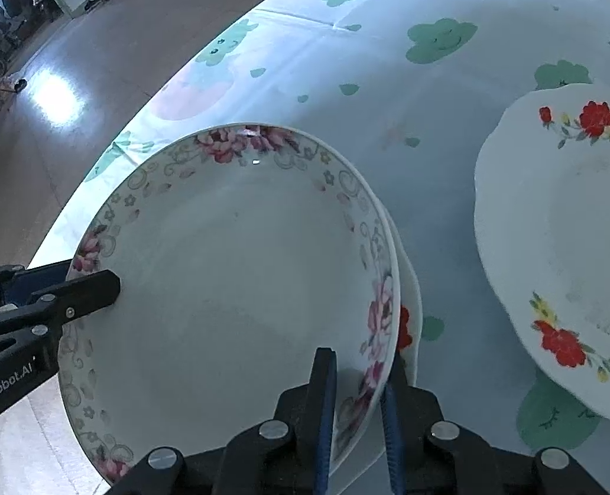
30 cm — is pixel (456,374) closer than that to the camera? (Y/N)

Y

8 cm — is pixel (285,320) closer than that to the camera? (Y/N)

N

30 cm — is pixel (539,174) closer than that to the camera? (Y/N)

Y

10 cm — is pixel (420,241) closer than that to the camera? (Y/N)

N

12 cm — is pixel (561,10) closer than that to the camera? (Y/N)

N

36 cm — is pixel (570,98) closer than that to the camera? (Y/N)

Y

